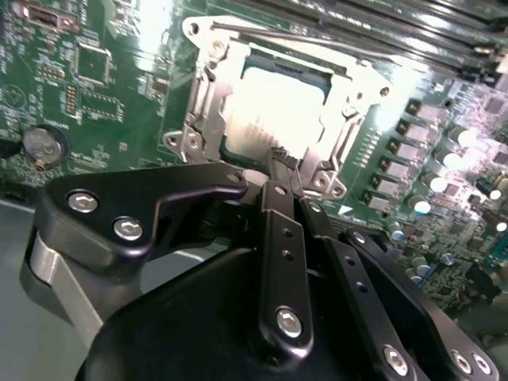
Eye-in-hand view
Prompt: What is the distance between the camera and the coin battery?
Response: 16.5 centimetres

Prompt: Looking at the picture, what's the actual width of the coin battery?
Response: 2.4 centimetres

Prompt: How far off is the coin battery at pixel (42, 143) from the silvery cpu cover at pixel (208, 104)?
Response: 9.3 centimetres

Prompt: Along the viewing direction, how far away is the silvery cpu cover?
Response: 15.2 centimetres

